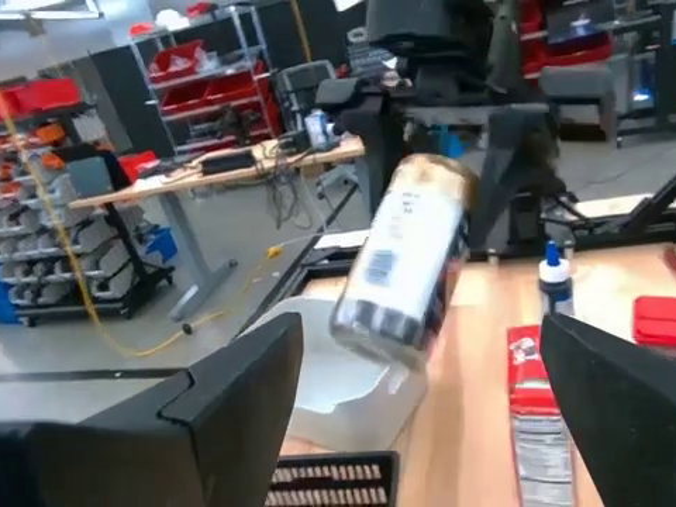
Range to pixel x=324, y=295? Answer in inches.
28.6in
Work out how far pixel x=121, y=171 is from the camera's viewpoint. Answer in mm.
2535mm
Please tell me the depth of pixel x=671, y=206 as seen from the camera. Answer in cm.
59.7cm
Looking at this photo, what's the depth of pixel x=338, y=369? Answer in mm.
546mm
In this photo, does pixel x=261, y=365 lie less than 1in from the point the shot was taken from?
no
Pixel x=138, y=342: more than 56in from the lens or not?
yes
